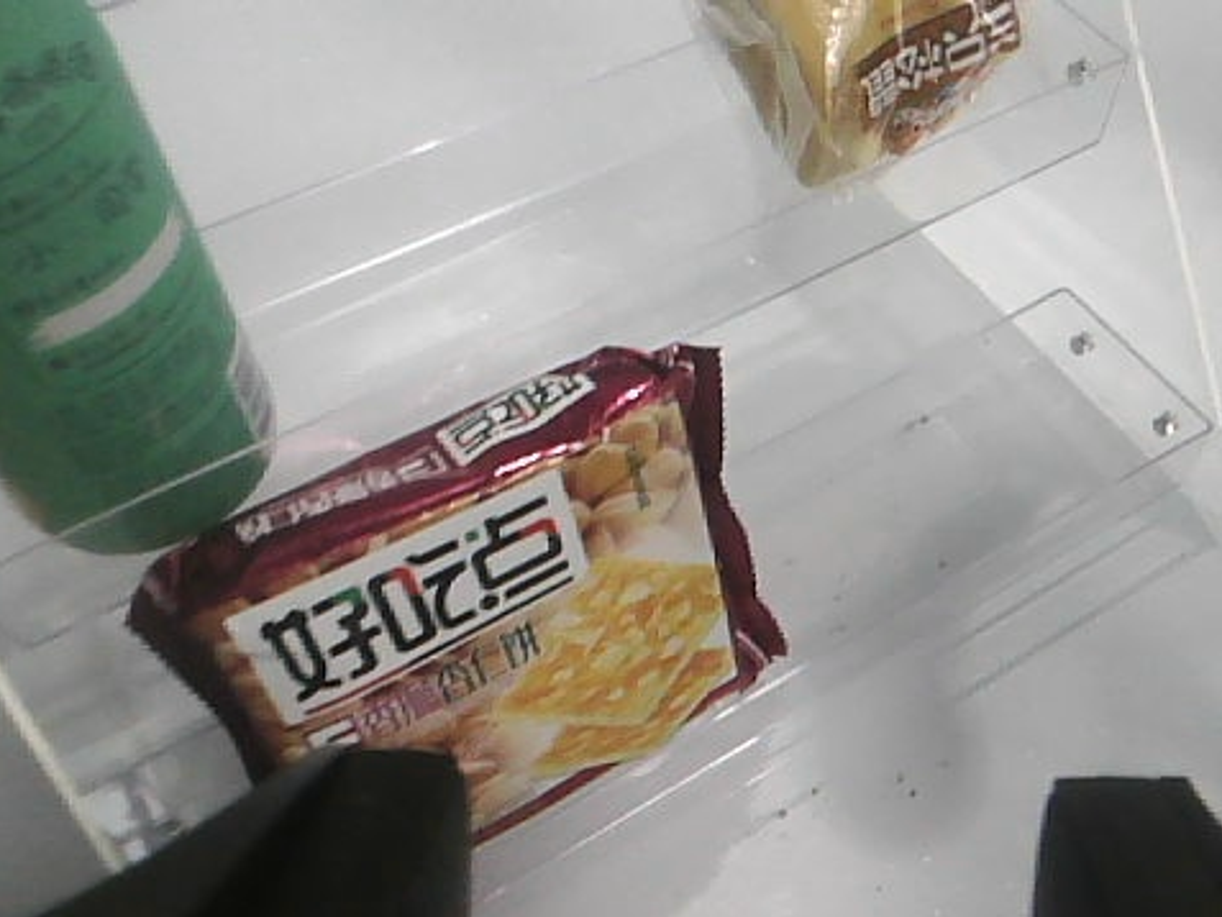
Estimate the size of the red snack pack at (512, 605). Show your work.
True size ≈ 13.6 cm
Opposite edges: (233, 735), (728, 505)
Size in pixels = √((728 − 233)² + (735 − 505)²) = 546 px
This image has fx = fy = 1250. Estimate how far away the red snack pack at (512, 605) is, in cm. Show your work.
Distance = focal length × true size / size in pixels = 1250 × 13.6 / 546 = 31.1 cm
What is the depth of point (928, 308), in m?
0.503
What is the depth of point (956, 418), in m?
0.472
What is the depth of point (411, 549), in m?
0.287
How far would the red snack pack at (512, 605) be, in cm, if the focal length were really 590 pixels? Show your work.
Distance = focal length × true size / size in pixels = 590 × 13.6 / 546 = 14.7 cm
